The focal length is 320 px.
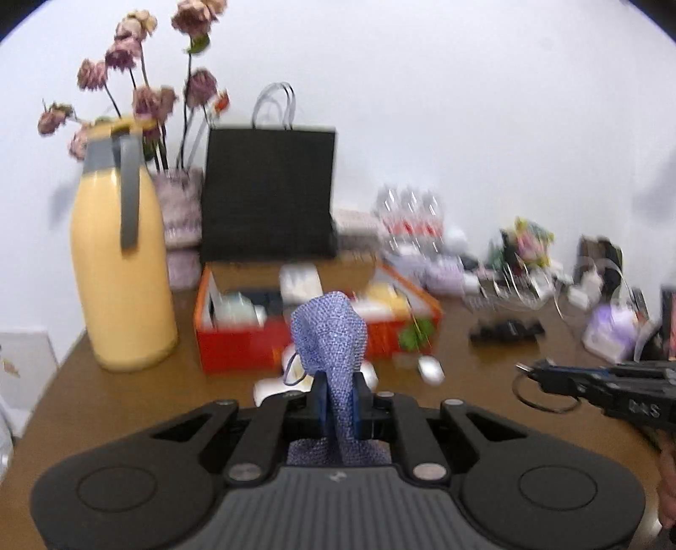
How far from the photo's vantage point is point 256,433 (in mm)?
76

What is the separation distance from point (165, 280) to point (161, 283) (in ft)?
0.052

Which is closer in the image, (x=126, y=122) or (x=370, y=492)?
(x=370, y=492)

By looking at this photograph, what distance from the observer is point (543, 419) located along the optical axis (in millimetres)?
319

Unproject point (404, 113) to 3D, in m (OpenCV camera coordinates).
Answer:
(0.158, -0.463, 0.650)

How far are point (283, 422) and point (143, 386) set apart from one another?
0.328 m

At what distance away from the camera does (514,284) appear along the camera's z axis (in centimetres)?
74.8

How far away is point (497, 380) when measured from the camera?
0.394m

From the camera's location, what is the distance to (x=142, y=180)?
0.303m

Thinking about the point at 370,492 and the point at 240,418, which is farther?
the point at 240,418

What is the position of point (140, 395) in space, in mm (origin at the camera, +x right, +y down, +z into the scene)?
(-234, 106, 305)

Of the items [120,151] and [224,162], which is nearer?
[120,151]

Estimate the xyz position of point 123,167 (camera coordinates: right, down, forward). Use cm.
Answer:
(-21.9, -13.9, 24.0)

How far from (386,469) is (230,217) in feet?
1.910

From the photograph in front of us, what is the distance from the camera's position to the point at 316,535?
0.139 feet

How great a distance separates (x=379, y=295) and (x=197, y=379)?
11.88 inches

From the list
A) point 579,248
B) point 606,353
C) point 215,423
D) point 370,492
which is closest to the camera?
point 370,492

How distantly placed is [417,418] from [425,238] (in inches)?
28.34

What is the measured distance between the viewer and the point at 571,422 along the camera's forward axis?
310mm

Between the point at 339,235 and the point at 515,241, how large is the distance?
23.11 inches

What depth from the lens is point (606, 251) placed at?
100.3 centimetres

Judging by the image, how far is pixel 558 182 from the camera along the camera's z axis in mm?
843

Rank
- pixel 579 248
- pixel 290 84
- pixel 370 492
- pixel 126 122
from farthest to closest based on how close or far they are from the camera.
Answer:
pixel 579 248 > pixel 290 84 > pixel 126 122 > pixel 370 492
